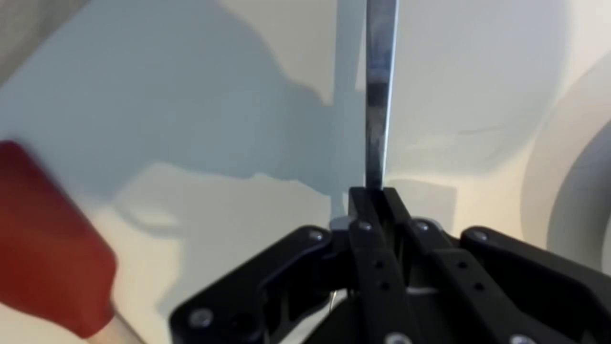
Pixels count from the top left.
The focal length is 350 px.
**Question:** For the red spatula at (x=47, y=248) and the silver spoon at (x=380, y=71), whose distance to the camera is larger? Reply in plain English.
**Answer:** The red spatula is farther.

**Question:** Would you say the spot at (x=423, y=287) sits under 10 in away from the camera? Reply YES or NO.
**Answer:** YES

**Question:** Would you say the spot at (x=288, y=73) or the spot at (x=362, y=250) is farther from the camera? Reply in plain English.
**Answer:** The spot at (x=288, y=73) sits farther back.

